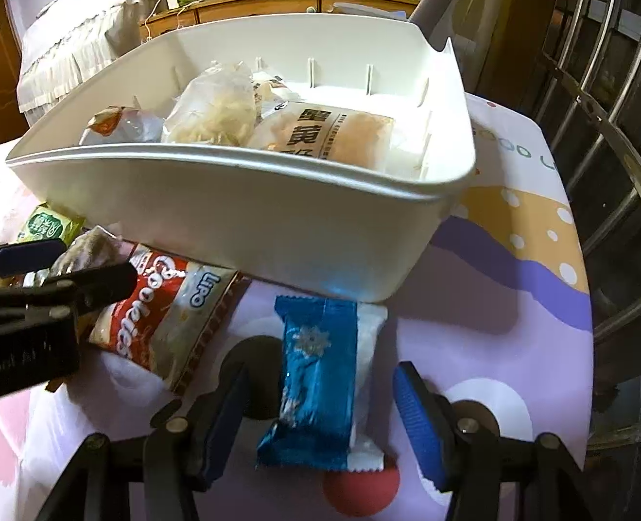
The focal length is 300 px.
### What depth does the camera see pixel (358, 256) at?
104 mm

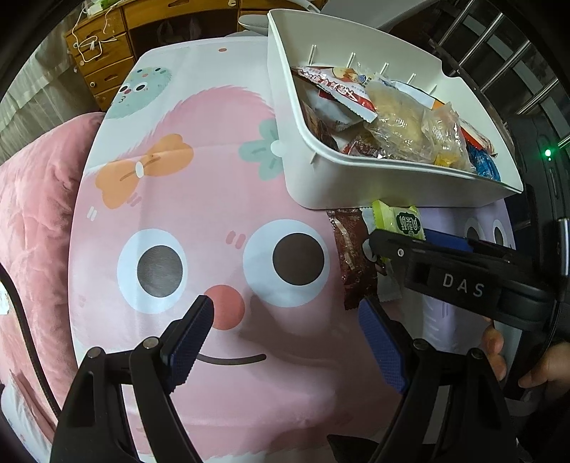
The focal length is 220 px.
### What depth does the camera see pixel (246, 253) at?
166 mm

